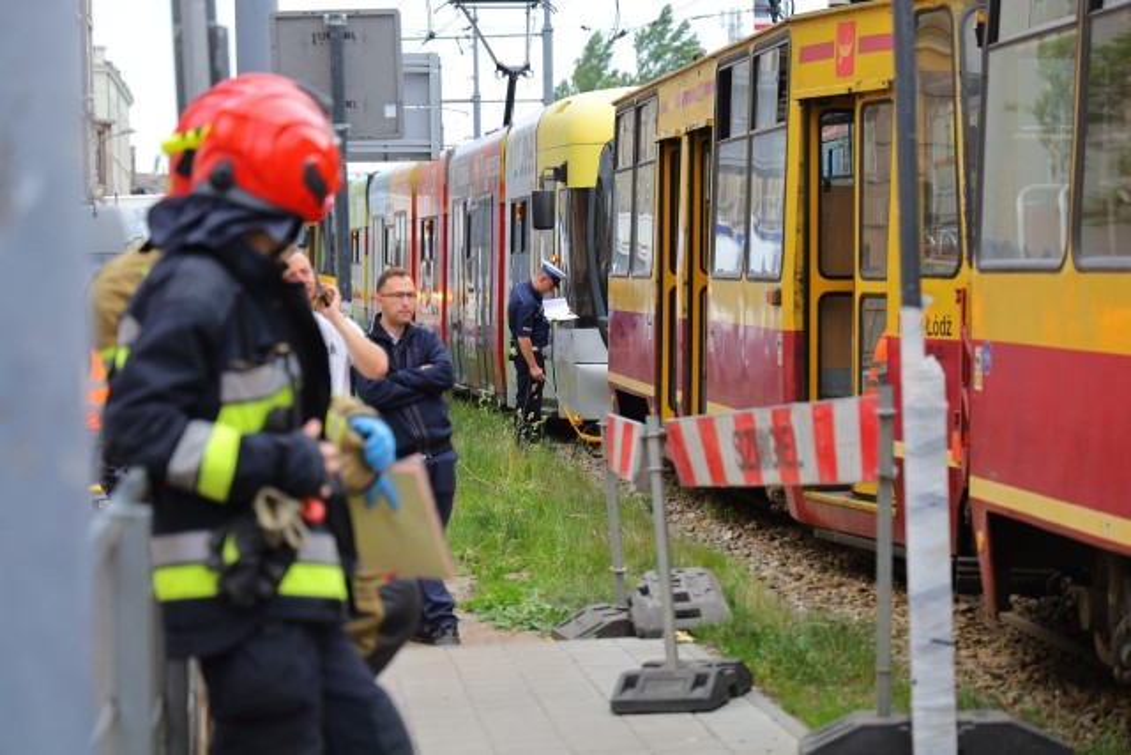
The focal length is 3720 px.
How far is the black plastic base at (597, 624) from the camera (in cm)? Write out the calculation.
Endpoints: (549, 632), (633, 628)
True size ≈ 36.1 cm
Apparent size = √((633 - 549)² + (632 - 628)²) = 84 px
Distance from the camera = focal length · true size / apparent size = 3720 · 36.1 / 84 = 1598.7 cm
